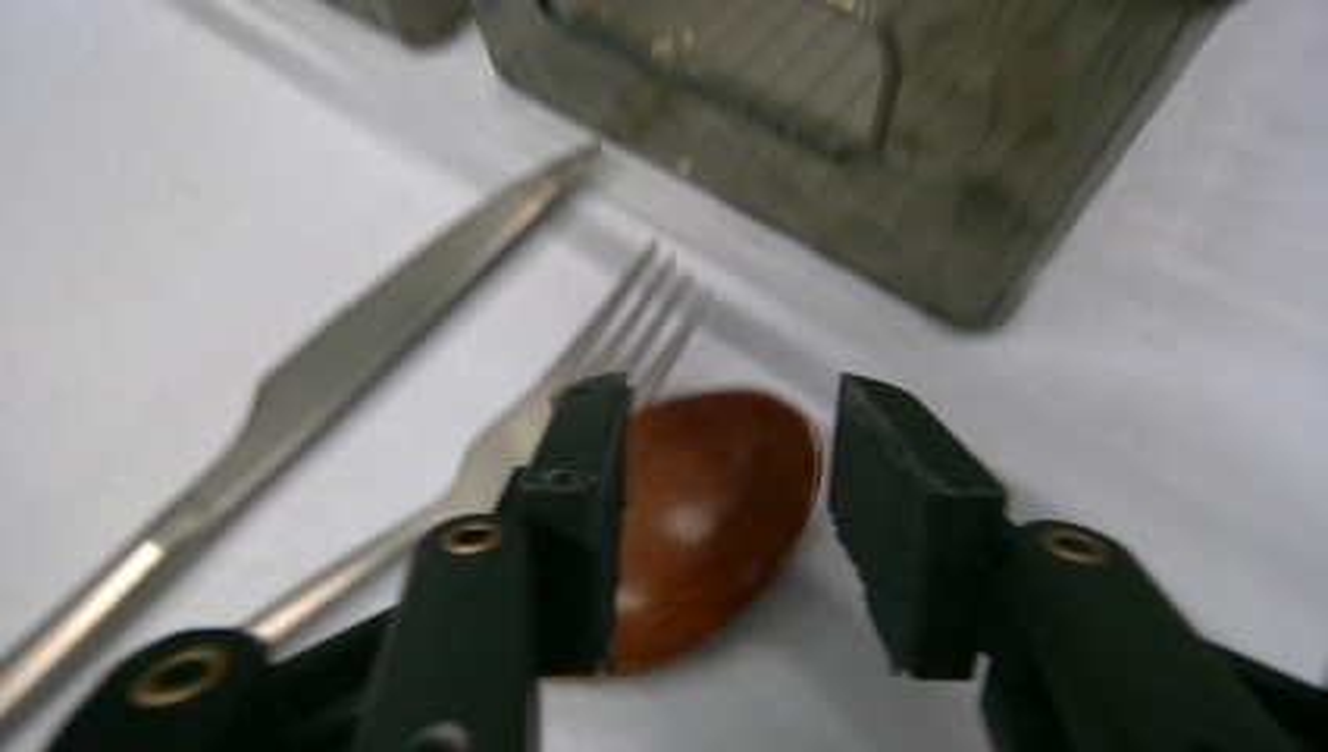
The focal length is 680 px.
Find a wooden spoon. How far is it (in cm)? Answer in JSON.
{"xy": [721, 446], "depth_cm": 11.2}
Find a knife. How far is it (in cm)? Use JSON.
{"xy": [352, 352], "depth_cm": 15.1}
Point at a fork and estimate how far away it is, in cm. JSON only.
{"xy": [621, 343], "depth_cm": 14.9}
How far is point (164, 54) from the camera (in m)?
0.217
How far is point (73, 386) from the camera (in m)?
0.161
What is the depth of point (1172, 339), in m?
0.136
